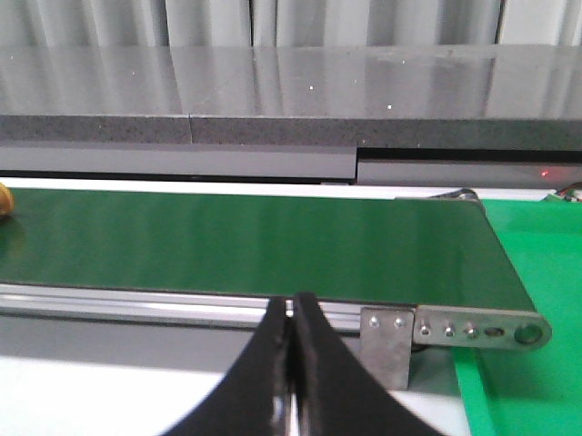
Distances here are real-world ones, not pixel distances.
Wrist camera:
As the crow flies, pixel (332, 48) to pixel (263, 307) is 35 inches.
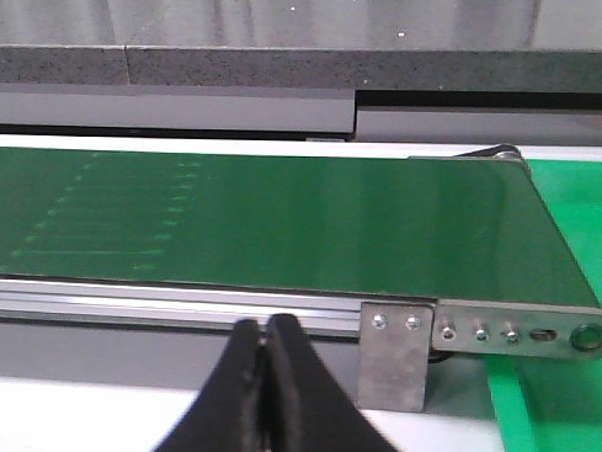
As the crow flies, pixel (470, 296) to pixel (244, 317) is 4 inches.
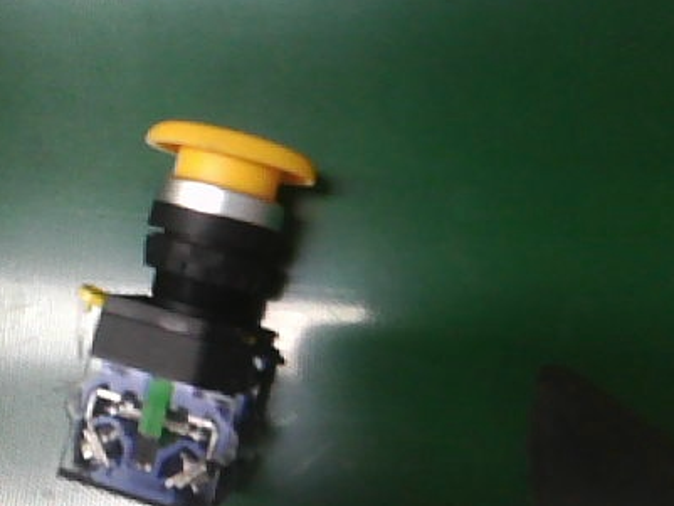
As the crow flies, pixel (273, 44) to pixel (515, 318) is 4 inches.
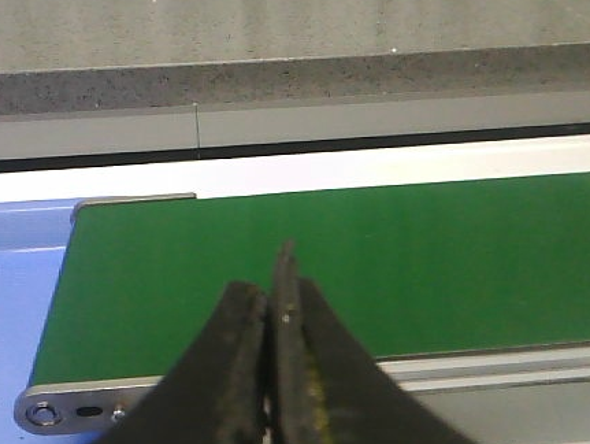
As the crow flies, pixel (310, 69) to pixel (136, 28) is 7 inches.
